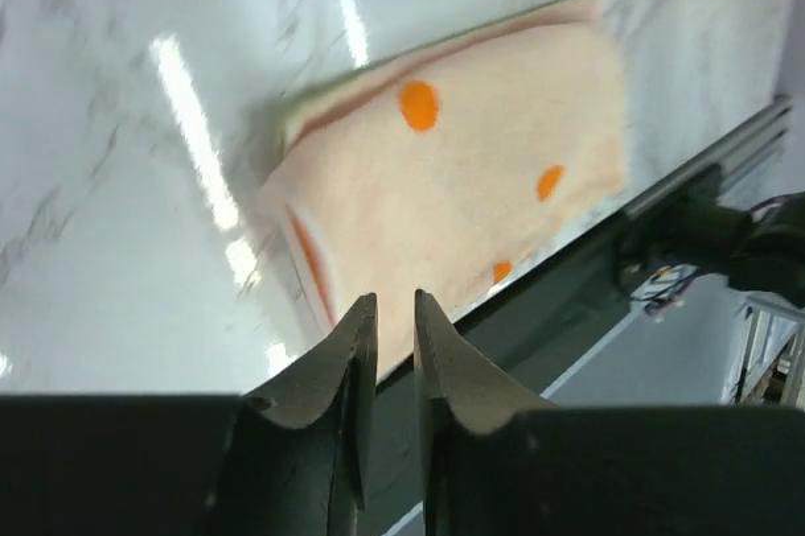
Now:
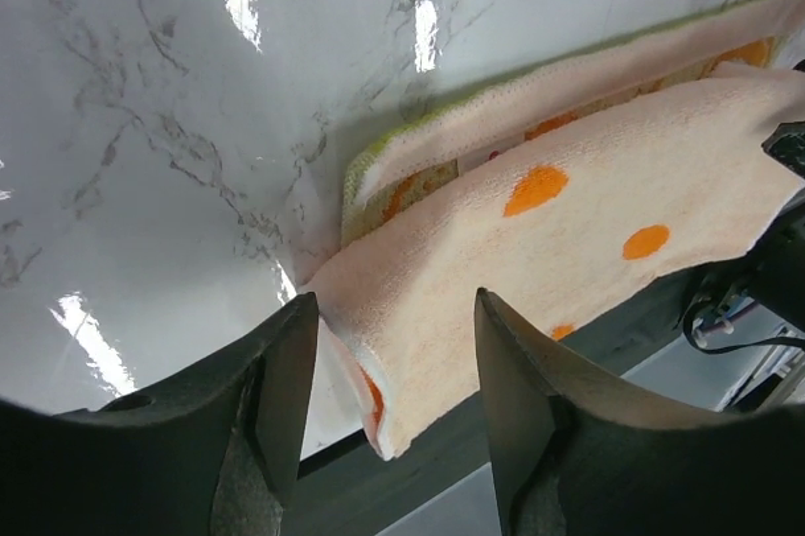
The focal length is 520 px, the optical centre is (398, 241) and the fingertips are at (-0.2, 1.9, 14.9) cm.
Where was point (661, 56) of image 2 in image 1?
[491, 33]
